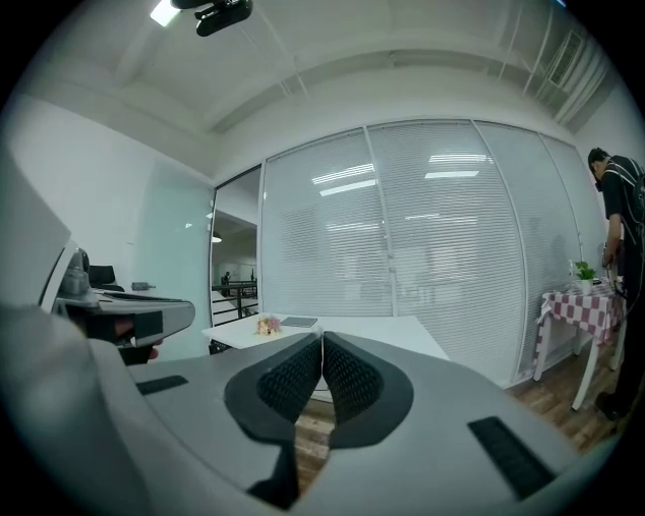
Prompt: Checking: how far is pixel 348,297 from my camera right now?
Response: Its depth is about 109.0 cm.

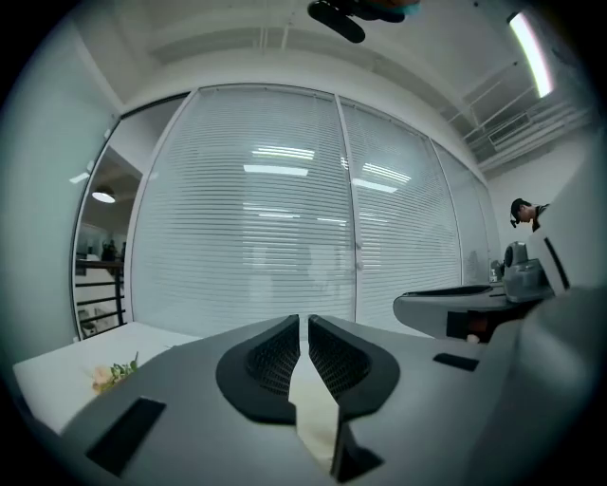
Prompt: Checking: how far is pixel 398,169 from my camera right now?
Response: Its depth is about 80.9 cm.

